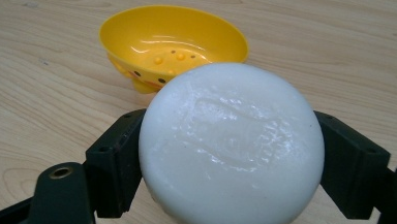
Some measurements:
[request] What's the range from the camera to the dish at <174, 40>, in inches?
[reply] About 8.5in from the camera.
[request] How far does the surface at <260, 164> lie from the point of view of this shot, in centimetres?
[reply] The surface at <260, 164> sits about 6.8cm away.
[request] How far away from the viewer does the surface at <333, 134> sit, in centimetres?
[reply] Roughly 7.7cm.
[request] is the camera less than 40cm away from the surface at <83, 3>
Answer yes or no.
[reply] yes
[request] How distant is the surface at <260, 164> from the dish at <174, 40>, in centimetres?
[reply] It comes to 17.4cm.
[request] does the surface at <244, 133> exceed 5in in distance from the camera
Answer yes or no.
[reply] no
